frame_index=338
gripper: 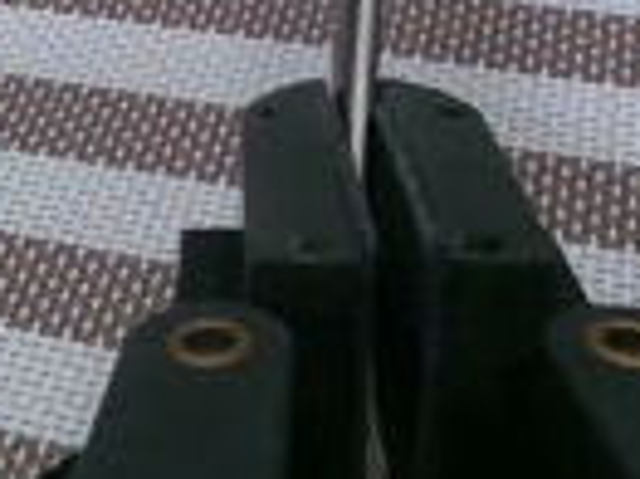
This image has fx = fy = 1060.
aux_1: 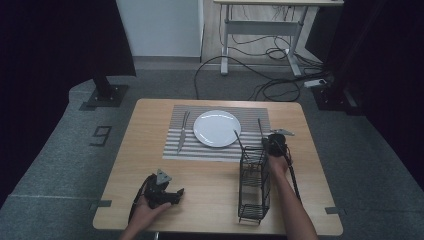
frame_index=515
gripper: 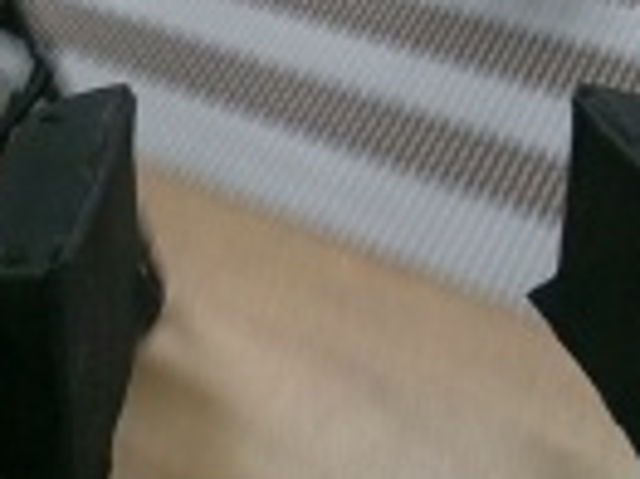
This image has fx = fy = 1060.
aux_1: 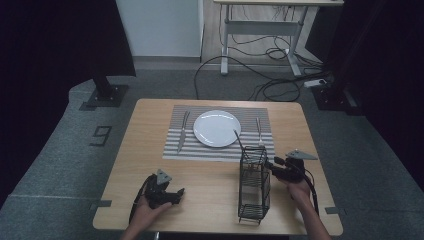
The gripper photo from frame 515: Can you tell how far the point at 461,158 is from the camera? It's about 16.6 cm away.
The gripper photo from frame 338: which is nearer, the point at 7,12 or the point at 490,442 Looks like the point at 490,442.
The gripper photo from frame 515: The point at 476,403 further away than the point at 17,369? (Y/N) Y
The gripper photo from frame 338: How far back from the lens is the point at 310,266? It's about 7.8 cm away.
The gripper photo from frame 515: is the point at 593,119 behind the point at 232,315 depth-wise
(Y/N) N
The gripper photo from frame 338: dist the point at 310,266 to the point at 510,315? About 1.5 cm apart.
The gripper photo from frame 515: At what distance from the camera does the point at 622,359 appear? Close to 9.4 cm.
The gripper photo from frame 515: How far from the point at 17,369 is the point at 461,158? 10.4 cm or so.
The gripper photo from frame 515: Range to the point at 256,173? The depth is 16.9 cm.
